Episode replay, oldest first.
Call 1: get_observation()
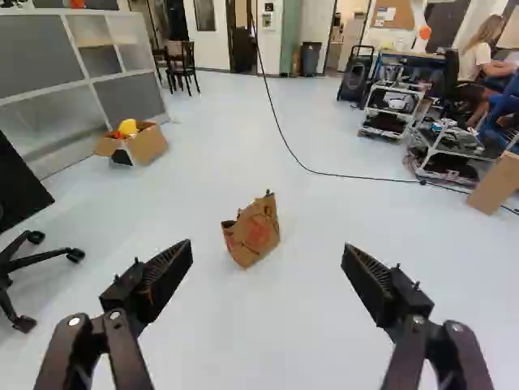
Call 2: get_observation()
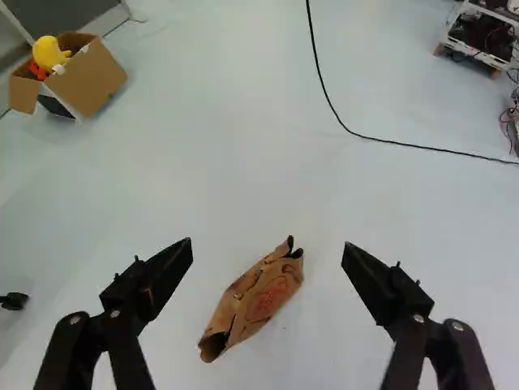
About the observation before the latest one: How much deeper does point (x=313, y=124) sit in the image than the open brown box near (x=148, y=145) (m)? The gap is 1.09 m.
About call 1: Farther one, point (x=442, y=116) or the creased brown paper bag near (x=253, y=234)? That would be point (x=442, y=116).
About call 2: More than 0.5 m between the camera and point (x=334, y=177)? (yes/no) Yes.
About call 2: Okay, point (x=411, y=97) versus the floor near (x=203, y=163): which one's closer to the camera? The floor near (x=203, y=163) sits closer.
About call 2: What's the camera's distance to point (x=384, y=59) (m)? Looks like 1.54 m.
